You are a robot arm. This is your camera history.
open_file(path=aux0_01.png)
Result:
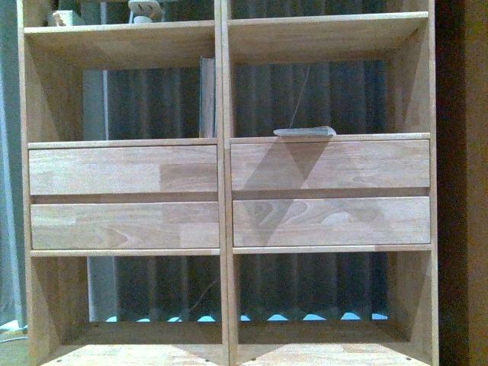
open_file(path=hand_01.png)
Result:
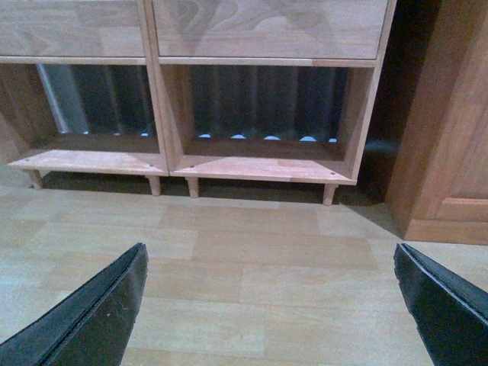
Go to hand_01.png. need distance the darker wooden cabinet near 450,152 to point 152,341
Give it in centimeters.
Approximately 81.9 centimeters
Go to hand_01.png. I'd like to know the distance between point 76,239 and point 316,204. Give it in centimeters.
Approximately 74.6 centimeters
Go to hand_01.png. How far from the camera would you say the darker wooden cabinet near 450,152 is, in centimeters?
Approximately 74.8 centimeters
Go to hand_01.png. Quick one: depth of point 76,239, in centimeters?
Approximately 87.4 centimeters
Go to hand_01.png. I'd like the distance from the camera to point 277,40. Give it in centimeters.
Approximately 74.7 centimeters
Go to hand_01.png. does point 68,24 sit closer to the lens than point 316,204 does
Yes
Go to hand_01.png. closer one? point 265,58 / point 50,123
Point 265,58
